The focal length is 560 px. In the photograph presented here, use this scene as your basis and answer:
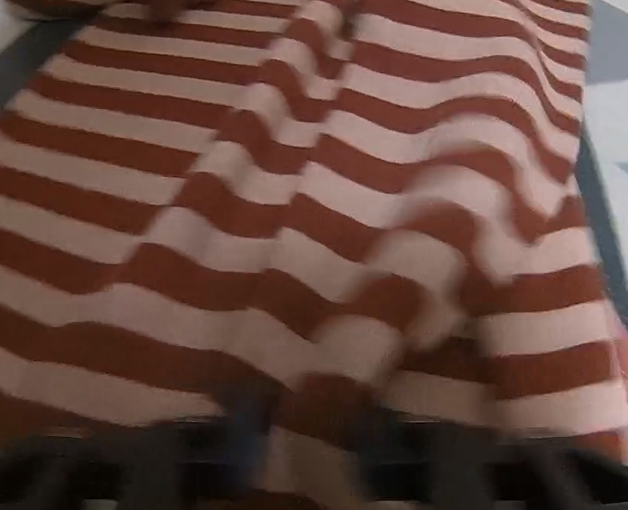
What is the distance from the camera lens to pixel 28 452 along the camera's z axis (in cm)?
7.7

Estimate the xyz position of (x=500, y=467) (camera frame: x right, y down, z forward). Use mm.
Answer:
(29, 33, 79)

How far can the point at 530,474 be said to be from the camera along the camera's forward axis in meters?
0.076

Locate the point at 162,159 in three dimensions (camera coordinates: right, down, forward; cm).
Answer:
(-6.5, -4.1, 23.5)

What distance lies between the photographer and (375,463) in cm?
8.9

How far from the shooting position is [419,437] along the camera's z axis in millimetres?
91

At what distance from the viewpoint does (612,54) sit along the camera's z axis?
0.286 metres

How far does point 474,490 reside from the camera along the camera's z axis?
71 millimetres

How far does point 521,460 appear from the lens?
0.079 m

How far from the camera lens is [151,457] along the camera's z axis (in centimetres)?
8.0

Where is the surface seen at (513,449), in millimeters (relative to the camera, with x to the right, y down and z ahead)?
(32, 31, 83)

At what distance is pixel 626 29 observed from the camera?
302mm
